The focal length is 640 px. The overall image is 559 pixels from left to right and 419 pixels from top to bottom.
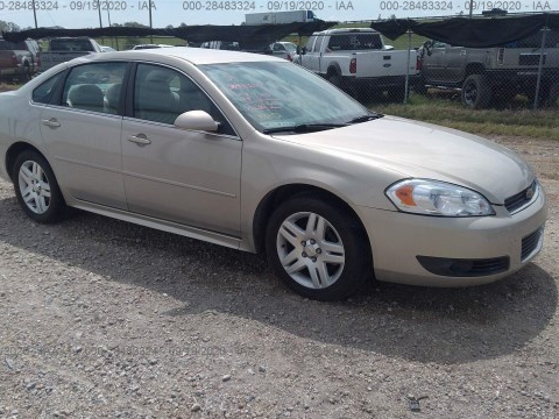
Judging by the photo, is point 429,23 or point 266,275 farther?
point 429,23

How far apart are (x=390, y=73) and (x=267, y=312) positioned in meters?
12.3

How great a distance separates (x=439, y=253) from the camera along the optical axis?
3.76m

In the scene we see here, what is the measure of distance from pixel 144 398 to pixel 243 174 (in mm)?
1691

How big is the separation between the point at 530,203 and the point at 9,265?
3.80 metres

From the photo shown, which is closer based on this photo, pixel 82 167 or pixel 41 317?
pixel 41 317

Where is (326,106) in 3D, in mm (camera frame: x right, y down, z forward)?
(367, -804, 5023)

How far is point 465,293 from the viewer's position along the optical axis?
429 centimetres

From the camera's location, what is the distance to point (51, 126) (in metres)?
5.47

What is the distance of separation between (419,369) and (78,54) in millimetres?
19093

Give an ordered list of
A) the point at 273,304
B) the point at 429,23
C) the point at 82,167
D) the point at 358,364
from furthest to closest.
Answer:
the point at 429,23 → the point at 82,167 → the point at 273,304 → the point at 358,364

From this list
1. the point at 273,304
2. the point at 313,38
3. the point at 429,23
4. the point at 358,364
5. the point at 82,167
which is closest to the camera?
the point at 358,364

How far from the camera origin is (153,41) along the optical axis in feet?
88.1

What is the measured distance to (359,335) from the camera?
12.3 feet

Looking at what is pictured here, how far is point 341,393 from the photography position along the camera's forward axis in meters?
3.19

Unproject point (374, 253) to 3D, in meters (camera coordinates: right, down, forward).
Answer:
(0.58, 0.27, 3.92)

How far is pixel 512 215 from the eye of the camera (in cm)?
393

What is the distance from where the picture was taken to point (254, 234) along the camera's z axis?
4.39 m

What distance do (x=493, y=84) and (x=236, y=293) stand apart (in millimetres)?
10914

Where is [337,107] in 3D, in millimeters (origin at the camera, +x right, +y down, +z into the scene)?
(456, -807, 5106)

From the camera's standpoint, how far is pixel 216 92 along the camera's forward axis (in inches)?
179

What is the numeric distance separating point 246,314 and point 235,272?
2.30 ft

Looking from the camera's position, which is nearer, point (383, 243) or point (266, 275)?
point (383, 243)
